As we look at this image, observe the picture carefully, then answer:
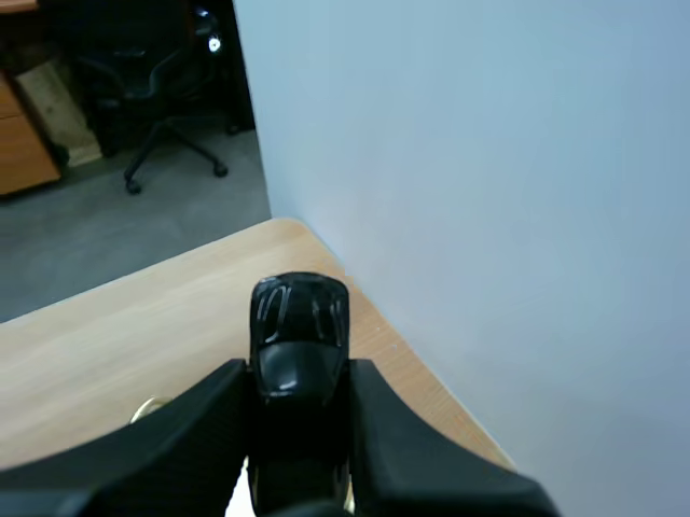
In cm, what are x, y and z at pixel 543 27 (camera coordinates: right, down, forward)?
(9.4, -11.3, 19.8)

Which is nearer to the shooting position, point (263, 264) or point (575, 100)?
point (575, 100)

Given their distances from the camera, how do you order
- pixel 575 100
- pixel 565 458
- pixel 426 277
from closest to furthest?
1. pixel 575 100
2. pixel 565 458
3. pixel 426 277

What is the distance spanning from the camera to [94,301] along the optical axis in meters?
0.523

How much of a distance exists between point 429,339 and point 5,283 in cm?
162.6

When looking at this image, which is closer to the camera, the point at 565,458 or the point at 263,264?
the point at 565,458

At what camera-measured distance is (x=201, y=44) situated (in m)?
1.795

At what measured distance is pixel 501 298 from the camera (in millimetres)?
307

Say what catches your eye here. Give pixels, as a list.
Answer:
- black car [300, 312]

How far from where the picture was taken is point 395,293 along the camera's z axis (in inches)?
18.16

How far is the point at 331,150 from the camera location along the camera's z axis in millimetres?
459

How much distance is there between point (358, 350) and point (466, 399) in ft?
0.407

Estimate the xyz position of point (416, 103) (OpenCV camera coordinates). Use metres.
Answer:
(0.050, -0.115, 0.302)

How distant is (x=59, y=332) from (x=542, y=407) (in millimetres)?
520

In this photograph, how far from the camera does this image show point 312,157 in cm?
51.7

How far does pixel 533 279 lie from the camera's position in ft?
0.892

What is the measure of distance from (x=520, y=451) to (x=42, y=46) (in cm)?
221.2

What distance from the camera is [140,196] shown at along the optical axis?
177.1 cm
